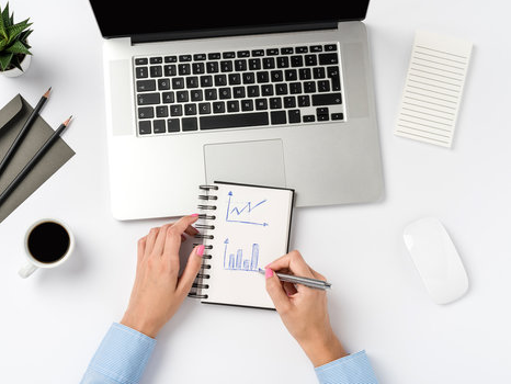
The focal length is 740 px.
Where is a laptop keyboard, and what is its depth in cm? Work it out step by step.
Position in the image: (239, 89)
Edge pixels: (136, 96), (340, 82)
Size in the image = √((340 − 136)² + (96 − 82)²) = 204 px
Physical size ≈ 26.7 cm
Distance = focal length × physical size ÷ size in the image = 740 × 26.7 ÷ 204 = 96.9 cm
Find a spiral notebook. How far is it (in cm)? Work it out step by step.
Position in the image: (240, 240)
Edge pixels: (226, 304), (254, 185)
Size in the image = √((254 − 226)² + (304 − 185)²) = 122 px
Physical size ≈ 15.8 cm
Distance = focal length × physical size ÷ size in the image = 740 × 15.8 ÷ 122 = 95.8 cm
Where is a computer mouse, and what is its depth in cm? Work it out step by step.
Position in the image: (436, 260)
Edge pixels: (418, 219), (454, 300)
Size in the image = √((454 − 418)² + (300 − 219)²) = 89 px
Physical size ≈ 11.3 cm
Distance = focal length × physical size ÷ size in the image = 740 × 11.3 ÷ 89 = 94.0 cm
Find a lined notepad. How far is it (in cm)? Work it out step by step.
Position in the image: (433, 88)
Edge pixels: (422, 140), (444, 36)
Size in the image = √((444 − 422)² + (140 − 36)²) = 106 px
Physical size ≈ 14.1 cm
Distance = focal length × physical size ÷ size in the image = 740 × 14.1 ÷ 106 = 98.4 cm
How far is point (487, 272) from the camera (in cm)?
97.0
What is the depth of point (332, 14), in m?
0.944
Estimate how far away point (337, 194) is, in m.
0.963
